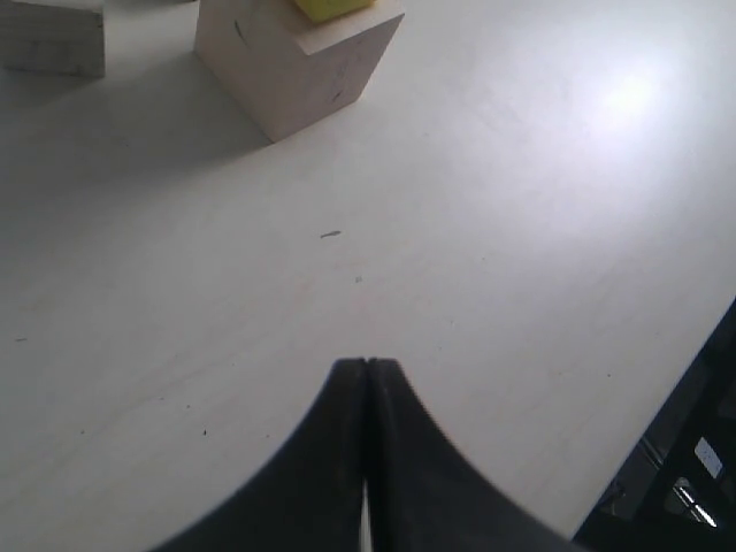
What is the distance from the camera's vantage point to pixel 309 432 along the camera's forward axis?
0.09m

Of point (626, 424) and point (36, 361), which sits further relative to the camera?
point (626, 424)

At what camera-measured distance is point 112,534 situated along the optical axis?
9.47 inches

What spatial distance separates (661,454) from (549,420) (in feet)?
0.49

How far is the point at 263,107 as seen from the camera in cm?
33.7

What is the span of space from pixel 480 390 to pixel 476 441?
29mm

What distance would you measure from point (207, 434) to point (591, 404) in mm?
234

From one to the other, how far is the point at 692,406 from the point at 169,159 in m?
0.44

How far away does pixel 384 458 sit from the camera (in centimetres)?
8.1

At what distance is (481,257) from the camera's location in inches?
14.76

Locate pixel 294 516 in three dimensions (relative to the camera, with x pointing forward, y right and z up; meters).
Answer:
(0.064, -0.008, -0.030)

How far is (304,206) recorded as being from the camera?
0.34 metres

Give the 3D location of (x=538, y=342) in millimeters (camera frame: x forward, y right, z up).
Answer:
(363, 111, -59)

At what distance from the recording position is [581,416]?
1.153 feet

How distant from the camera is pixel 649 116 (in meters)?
0.51

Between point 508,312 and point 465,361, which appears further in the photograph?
point 508,312

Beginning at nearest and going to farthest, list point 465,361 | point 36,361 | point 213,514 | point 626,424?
point 213,514, point 36,361, point 465,361, point 626,424

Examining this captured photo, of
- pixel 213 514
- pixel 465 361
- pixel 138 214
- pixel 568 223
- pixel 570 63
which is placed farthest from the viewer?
pixel 570 63

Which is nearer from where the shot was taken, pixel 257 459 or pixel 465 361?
pixel 257 459

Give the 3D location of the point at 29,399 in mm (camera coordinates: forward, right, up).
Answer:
(250, -147, -65)

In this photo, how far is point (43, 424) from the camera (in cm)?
24.8

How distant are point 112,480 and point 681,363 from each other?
36.5 cm

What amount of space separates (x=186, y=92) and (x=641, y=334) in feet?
1.12
